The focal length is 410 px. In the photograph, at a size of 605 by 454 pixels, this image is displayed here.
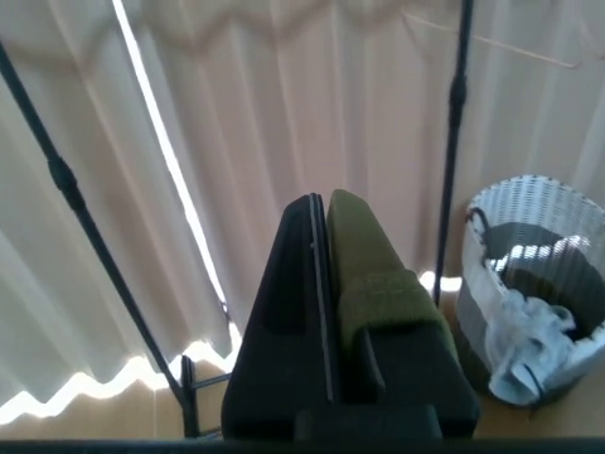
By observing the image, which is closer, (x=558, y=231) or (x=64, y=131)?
(x=64, y=131)

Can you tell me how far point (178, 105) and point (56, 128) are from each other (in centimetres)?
23.6

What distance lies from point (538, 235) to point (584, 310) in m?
0.229

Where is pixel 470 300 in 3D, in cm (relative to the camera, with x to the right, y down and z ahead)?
(40.9, 17.9, 102.7)

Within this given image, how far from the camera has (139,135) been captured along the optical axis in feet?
2.749

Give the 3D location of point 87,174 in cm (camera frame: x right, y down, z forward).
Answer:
(-45.9, -11.2, 87.3)

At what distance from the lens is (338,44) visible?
0.834 m

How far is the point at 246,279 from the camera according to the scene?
121.1cm

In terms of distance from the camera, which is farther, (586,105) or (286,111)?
(586,105)

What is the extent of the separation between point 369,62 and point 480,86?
0.299m

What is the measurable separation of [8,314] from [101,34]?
80.9 cm

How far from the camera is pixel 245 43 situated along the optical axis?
2.618 feet

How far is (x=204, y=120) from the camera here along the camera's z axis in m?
0.899

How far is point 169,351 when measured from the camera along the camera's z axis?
128.6 cm

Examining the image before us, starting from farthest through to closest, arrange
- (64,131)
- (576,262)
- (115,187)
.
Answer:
(576,262) → (115,187) → (64,131)

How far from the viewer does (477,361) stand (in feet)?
3.508

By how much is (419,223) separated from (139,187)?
78.9cm

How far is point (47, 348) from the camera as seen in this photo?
120.7 cm

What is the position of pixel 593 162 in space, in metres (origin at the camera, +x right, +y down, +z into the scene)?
(0.893, -0.201, 1.298)

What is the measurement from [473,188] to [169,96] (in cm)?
86.8

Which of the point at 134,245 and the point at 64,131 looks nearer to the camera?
the point at 64,131

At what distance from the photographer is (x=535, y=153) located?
1203mm

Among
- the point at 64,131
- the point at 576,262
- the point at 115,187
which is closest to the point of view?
the point at 64,131
